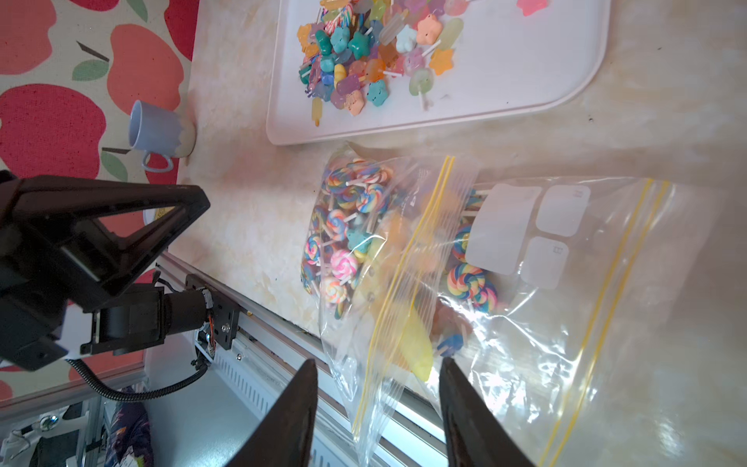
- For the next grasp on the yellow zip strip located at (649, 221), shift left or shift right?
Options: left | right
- right
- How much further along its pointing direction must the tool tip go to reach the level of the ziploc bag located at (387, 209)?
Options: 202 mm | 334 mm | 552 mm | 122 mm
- 122 mm
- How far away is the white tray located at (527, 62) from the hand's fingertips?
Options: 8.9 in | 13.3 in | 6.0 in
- 8.9 in
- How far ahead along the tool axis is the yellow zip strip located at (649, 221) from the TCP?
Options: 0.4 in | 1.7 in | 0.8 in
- 1.7 in
